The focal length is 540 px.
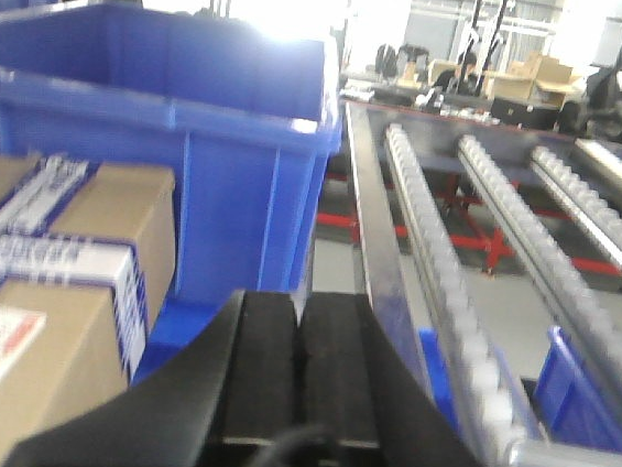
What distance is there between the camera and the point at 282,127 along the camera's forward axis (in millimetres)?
372

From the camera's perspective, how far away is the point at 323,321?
0.107 metres

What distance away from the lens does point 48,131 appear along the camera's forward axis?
0.383m

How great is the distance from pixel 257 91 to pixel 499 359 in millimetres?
532

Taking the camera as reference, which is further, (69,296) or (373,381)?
(69,296)

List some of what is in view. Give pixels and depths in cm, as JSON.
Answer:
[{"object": "blue bin", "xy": [224, 139], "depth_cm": 38.4}]

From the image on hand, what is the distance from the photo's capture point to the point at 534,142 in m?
1.029

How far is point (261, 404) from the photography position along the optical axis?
0.273 feet

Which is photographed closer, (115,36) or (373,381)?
(373,381)

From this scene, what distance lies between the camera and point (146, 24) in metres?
0.779

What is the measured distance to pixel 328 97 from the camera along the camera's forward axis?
1.552 ft

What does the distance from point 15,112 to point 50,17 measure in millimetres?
290

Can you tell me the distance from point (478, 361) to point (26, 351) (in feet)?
1.146

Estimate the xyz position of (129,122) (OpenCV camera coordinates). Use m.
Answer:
(-0.126, -0.077, 0.371)

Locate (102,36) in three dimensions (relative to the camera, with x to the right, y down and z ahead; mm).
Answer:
(-293, -277, 747)

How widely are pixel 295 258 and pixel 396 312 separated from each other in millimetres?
96

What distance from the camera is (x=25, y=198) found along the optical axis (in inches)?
13.79

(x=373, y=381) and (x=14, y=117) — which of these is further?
(x=14, y=117)
